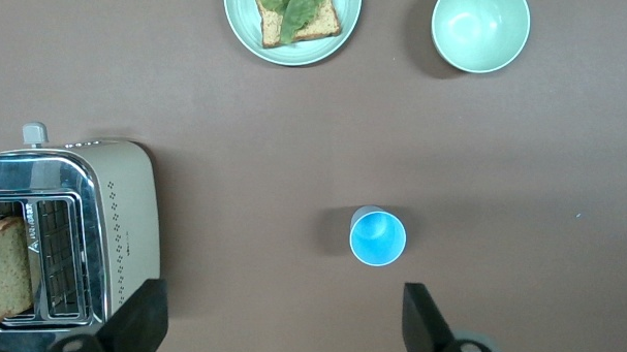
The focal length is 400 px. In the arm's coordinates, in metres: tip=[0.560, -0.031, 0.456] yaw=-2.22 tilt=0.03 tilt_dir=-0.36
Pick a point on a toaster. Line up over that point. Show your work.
Toaster: pixel (84, 195)
Where the gripper would land: (307, 176)
Gap right in the picture ≈ -0.249 m
Gap up in the picture ≈ 0.003 m
Picture right, in the arm's axes = (cos(yaw), sin(yaw)) = (cos(-2.22), sin(-2.22)) = (-0.605, -0.797)
Picture up, in the arm's axes = (-sin(yaw), cos(yaw)) = (0.797, -0.605)
Move = gap right × picture right + gap up × picture up = -0.249 × (-0.605, -0.797) + 0.003 × (0.797, -0.605) = (0.153, 0.197) m
Goal = tip + move = (0.560, -0.031) + (0.153, 0.197) = (0.713, 0.166) m
Distance to move = √(0.153² + 0.197²) = 0.249 m
Already lined up (within 0.02 m)? 0.249 ≥ 0.02, so no
